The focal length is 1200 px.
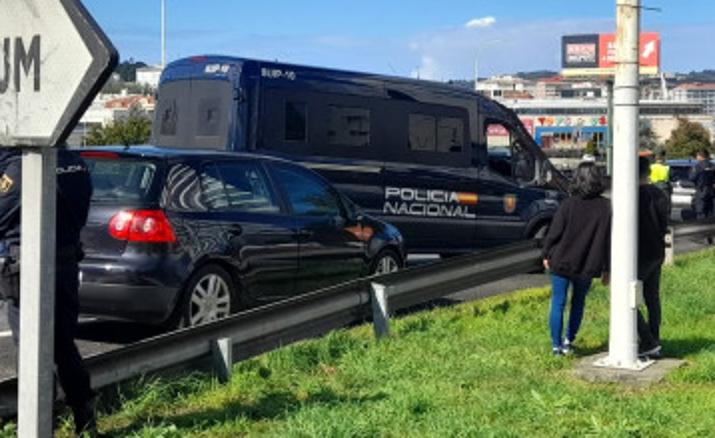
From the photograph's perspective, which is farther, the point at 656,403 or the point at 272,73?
the point at 272,73

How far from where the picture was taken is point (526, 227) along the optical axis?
1691 cm

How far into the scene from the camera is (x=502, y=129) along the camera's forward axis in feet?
56.9

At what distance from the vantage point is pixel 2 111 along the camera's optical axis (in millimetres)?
3244

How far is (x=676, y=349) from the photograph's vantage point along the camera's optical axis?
9332 millimetres

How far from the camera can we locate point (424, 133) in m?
16.3

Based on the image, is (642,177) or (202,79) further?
(202,79)

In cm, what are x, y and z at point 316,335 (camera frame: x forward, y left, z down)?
(883, 30, 85)

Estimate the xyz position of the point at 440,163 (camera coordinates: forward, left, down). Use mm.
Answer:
(16418, -1136, -768)

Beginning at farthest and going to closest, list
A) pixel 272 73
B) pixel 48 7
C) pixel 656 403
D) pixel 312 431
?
1. pixel 272 73
2. pixel 656 403
3. pixel 312 431
4. pixel 48 7

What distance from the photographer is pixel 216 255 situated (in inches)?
361

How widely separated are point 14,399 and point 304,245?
4543mm

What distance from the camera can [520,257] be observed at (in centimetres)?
1224

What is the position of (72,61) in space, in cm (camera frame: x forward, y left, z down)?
(305, 73, -40)

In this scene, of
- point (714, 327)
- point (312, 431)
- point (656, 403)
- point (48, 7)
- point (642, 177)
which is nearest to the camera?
point (48, 7)

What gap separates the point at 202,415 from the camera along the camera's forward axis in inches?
253

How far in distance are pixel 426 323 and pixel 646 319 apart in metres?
1.83

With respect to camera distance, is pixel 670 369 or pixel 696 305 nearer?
pixel 670 369

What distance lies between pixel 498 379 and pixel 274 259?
2.64 metres

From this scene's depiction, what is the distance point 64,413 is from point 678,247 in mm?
17569

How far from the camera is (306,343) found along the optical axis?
8.54 m

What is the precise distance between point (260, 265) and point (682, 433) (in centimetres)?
414

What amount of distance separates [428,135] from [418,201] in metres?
1.04
